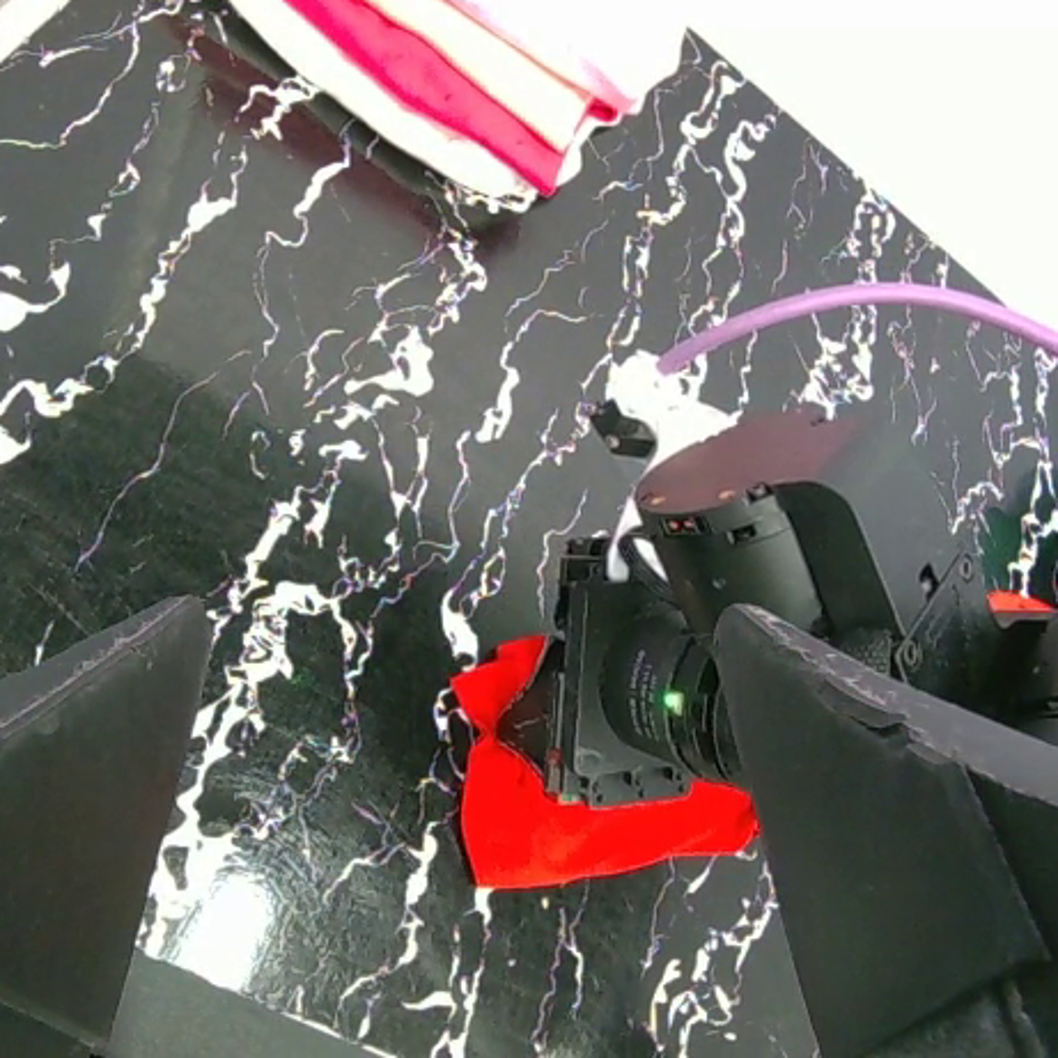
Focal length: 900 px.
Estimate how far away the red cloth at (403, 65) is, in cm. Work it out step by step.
Actual span ≈ 3.1 cm
Edges: (386, 87), (424, 41)
Apparent span = √((424 - 386)² + (87 - 41)²) = 60 px
Depth = focal length × actual span / apparent span = 900 × 3.1 / 60 = 46.5 cm
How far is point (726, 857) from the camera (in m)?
0.46
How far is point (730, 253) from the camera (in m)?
0.61
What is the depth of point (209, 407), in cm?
40.6
